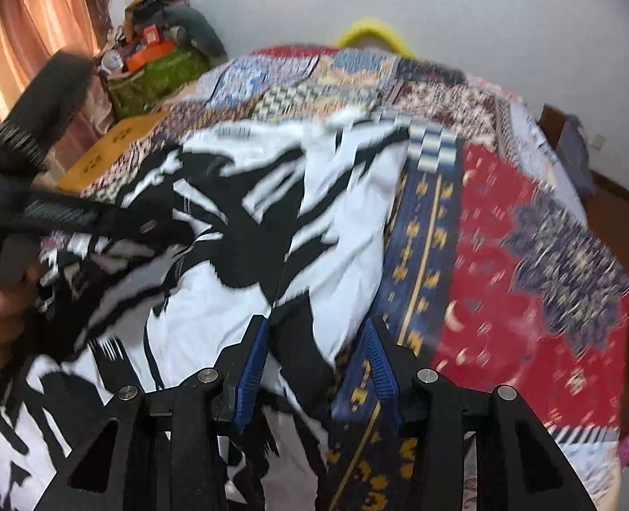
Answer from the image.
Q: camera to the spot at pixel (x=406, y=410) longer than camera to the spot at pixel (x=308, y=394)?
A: no
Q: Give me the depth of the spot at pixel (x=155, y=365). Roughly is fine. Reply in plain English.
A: From where the picture was taken, the spot at pixel (x=155, y=365) is about 13 cm away.
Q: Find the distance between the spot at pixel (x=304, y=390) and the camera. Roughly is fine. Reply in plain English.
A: The spot at pixel (x=304, y=390) appears at a camera distance of 12 cm.
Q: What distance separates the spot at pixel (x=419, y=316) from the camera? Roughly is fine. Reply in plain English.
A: The spot at pixel (x=419, y=316) has a depth from the camera of 13 cm.
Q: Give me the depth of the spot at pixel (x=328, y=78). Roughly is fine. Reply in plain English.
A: From where the picture was taken, the spot at pixel (x=328, y=78) is about 47 cm away.
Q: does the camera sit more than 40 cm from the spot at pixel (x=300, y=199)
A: no
